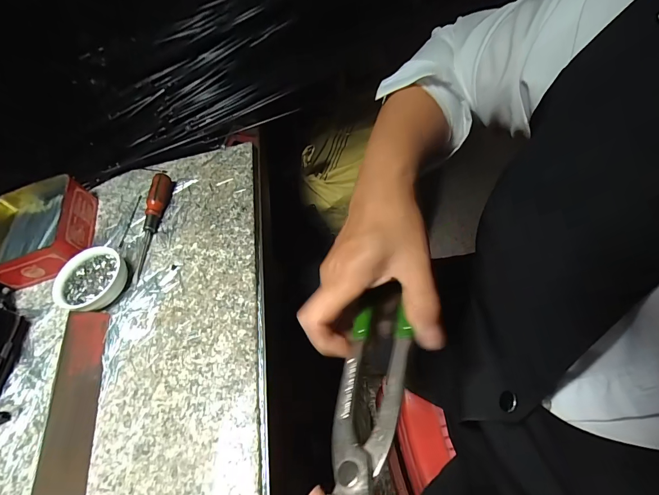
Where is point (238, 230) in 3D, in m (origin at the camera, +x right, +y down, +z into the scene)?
(-0.106, -0.020, 0.401)

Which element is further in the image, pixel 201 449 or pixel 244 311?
pixel 244 311

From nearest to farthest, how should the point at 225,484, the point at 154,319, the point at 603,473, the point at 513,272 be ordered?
1. the point at 603,473
2. the point at 513,272
3. the point at 225,484
4. the point at 154,319

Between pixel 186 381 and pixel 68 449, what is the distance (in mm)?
104

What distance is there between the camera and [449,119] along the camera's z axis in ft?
1.061

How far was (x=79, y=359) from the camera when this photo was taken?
1.089 feet

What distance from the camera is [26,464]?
30.2 cm

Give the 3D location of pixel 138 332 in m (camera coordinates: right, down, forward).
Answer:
(-0.194, 0.086, 0.351)

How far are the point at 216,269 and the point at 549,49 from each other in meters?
0.336

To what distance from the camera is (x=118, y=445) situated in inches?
11.62

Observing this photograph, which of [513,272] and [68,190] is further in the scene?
[68,190]

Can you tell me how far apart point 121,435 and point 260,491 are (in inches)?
5.36

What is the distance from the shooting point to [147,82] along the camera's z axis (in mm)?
520

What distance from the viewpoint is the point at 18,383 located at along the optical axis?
1.135 ft

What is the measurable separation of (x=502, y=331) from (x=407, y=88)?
0.212 meters

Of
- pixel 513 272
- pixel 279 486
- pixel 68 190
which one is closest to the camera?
pixel 513 272

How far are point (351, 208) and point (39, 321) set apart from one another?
379 millimetres

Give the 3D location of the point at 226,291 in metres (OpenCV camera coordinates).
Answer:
(-0.106, 0.046, 0.358)

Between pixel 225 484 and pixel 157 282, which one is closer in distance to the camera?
pixel 225 484

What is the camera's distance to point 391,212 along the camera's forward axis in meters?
0.237

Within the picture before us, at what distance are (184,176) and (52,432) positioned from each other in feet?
1.031

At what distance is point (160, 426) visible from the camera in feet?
0.975

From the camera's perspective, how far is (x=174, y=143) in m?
0.498
